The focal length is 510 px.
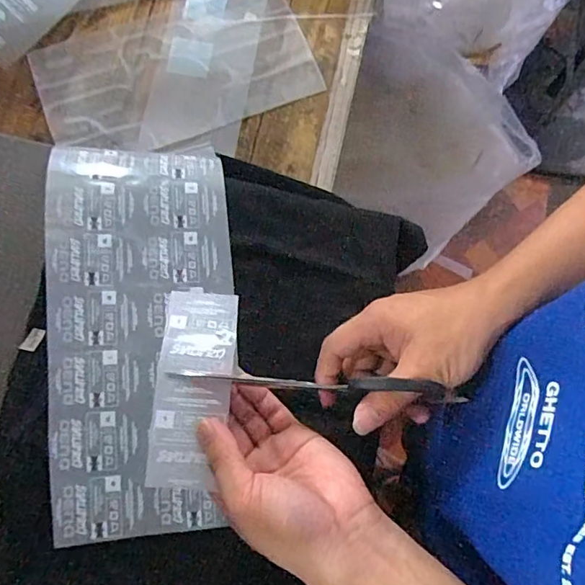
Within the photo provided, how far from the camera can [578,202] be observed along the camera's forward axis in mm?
331

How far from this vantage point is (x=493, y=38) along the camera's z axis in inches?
45.87

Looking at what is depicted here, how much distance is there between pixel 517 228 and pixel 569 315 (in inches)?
49.18

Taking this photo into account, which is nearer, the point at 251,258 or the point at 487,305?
the point at 487,305

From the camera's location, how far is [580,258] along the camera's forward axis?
1.047ft

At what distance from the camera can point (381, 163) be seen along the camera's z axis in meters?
1.04

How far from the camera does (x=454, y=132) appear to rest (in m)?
1.00

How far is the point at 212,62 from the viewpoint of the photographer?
0.66 meters

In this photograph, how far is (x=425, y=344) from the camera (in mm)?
327

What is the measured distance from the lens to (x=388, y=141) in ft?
3.43

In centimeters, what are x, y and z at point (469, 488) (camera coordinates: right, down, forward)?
(11.7, 12.9, 33.1)

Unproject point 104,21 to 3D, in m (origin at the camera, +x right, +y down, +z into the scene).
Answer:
(-0.242, -0.349, 0.665)

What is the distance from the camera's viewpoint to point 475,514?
1.052ft

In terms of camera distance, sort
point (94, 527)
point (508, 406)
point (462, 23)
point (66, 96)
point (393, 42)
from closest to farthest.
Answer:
point (508, 406) < point (94, 527) < point (66, 96) < point (393, 42) < point (462, 23)

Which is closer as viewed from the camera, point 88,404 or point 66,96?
point 88,404

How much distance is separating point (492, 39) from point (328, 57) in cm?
70.6

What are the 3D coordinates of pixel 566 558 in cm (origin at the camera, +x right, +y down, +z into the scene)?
(12.9, 12.5, 23.4)

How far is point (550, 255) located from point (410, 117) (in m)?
0.80

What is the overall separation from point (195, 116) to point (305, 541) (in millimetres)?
520

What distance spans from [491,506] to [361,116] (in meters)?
0.89

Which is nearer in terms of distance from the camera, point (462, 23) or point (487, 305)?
point (487, 305)

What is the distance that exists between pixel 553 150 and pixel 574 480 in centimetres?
145.6

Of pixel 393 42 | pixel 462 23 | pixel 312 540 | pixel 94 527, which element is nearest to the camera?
pixel 312 540
